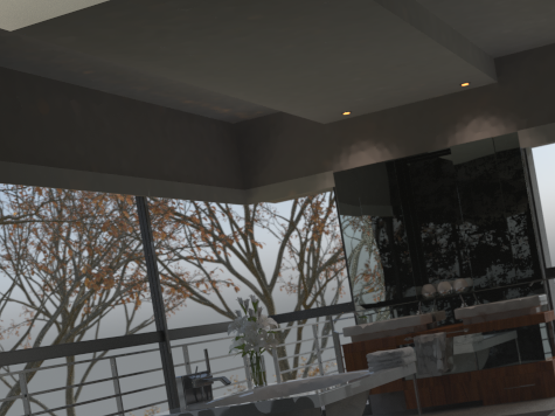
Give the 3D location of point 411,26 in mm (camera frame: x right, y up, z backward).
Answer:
(632, 850, -4903)

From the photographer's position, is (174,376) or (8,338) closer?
(174,376)

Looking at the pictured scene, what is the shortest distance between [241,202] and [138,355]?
3.28 ft

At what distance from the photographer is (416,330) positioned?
190 inches

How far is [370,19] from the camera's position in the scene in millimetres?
4995

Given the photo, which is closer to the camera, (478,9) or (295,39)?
(478,9)

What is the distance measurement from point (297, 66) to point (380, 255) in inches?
40.2

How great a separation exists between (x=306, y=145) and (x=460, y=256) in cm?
95

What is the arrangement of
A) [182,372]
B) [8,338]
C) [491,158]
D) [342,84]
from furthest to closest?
[8,338] > [182,372] > [342,84] > [491,158]

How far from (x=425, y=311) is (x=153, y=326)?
4.89 feet

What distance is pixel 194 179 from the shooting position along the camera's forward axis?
17.6ft

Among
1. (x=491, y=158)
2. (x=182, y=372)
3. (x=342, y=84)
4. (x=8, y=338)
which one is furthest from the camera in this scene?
(x=8, y=338)

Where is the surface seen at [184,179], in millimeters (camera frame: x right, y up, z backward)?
(-476, 143, -5399)

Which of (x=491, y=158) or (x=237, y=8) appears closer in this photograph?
(x=491, y=158)

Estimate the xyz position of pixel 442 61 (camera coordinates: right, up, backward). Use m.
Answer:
(0.77, 0.68, -4.83)

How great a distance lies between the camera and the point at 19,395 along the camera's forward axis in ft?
19.0

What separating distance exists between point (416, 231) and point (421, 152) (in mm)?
373

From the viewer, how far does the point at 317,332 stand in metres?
5.05

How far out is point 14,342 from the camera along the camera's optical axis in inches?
229

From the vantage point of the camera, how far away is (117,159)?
18.3 feet

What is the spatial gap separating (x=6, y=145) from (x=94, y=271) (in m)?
0.89

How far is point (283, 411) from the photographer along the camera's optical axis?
511cm

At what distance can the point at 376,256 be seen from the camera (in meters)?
4.93
